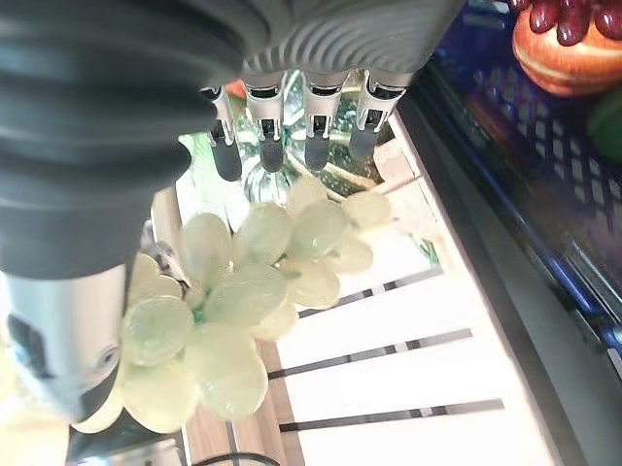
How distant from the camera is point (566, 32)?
0.24 metres

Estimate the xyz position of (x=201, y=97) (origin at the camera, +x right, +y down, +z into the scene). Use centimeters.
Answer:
(-1.4, -2.2, 4.4)

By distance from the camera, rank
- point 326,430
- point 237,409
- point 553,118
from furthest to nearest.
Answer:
point 326,430, point 553,118, point 237,409

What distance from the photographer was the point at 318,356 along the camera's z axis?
1.424 feet

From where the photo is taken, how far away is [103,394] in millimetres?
71

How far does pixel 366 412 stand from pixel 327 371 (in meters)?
0.07

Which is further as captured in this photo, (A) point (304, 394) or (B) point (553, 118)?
(A) point (304, 394)

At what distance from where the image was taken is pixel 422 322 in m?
0.36

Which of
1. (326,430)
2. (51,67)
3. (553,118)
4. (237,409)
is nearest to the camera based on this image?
(51,67)

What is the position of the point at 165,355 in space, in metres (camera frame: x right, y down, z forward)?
(-0.036, 0.030, 0.085)

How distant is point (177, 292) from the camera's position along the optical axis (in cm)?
9.3

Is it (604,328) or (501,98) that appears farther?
(501,98)

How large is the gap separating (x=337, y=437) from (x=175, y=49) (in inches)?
18.51

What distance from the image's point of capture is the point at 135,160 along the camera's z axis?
41 millimetres

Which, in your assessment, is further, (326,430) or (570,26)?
(326,430)

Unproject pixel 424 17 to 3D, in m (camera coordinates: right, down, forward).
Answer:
(0.021, -0.038, 0.051)

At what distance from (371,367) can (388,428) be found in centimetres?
7.1

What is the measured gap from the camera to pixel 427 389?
0.35m

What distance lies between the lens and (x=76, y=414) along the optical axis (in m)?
0.06

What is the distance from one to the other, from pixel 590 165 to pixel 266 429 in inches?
19.79

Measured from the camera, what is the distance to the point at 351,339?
0.41 metres

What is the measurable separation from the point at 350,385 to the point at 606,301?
27.7cm

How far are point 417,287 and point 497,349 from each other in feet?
0.43
